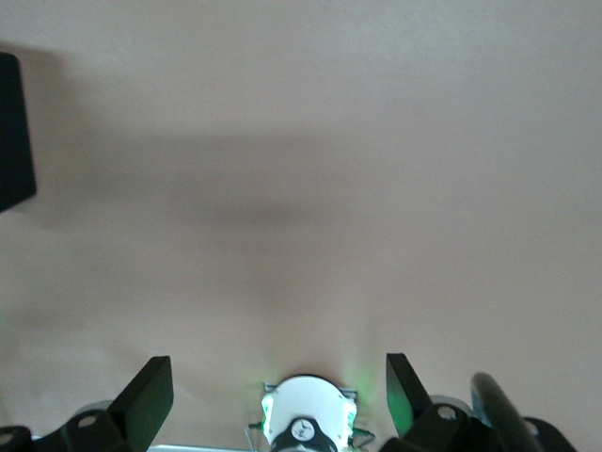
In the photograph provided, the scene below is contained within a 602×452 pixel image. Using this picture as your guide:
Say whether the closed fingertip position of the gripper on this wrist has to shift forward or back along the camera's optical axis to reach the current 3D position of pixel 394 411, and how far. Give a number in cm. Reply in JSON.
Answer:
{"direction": "back", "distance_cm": 3.2}

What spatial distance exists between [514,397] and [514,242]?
329 millimetres

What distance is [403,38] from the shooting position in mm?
483

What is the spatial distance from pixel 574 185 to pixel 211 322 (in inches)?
25.45

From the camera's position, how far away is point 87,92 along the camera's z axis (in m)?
0.55

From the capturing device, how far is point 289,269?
63.4 centimetres

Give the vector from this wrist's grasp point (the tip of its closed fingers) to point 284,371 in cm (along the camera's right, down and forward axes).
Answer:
(-2.7, 22.7, 55.9)

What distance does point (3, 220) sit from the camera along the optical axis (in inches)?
25.80

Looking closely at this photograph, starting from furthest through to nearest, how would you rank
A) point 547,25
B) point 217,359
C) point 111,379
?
point 111,379
point 217,359
point 547,25

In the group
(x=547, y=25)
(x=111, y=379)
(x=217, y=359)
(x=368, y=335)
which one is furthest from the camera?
(x=111, y=379)

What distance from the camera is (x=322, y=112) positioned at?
0.53 meters

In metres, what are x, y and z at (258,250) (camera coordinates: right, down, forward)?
(-0.078, 0.040, 0.626)

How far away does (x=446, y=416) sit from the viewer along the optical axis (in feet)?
0.33

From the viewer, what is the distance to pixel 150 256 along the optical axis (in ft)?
2.14

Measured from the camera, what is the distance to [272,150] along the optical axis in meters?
0.56

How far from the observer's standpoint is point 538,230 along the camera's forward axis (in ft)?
1.84

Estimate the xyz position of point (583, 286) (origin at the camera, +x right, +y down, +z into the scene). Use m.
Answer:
(0.458, 0.097, 0.589)

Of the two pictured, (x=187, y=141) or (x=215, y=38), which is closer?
(x=215, y=38)

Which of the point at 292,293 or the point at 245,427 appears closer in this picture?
the point at 292,293

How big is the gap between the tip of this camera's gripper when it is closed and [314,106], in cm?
43.4

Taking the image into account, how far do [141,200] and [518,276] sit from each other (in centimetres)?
64.1

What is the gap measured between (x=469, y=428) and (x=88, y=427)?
10.7 centimetres

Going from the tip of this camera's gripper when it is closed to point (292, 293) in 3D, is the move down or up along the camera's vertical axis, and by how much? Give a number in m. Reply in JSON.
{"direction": "down", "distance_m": 0.058}

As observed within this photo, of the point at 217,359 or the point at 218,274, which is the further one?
the point at 217,359

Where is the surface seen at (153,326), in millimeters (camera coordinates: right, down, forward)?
(-294, 194, 713)

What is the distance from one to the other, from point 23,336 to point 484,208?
36.64 inches

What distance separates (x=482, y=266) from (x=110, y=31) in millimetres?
671
